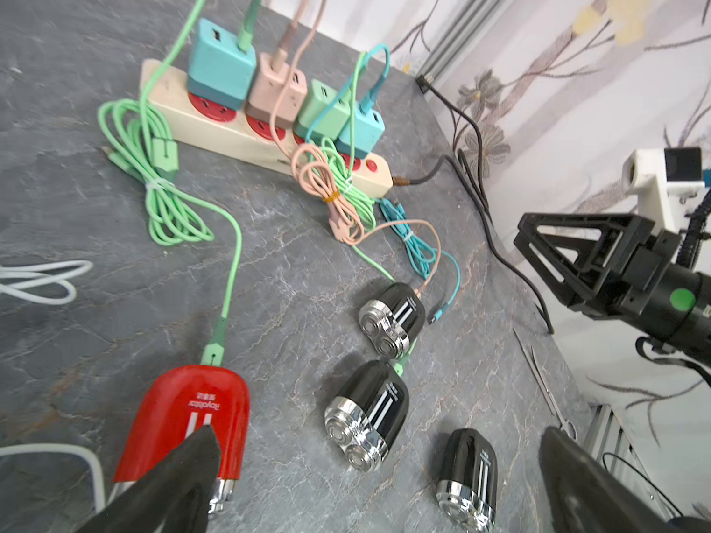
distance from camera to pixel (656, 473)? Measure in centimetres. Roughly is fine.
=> 50cm
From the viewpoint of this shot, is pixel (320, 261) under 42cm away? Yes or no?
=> Yes
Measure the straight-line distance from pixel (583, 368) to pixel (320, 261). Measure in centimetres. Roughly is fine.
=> 55cm
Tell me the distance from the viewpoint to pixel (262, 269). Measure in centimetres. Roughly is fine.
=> 27cm
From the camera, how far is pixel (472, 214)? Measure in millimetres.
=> 555mm
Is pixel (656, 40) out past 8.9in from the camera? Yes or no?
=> Yes
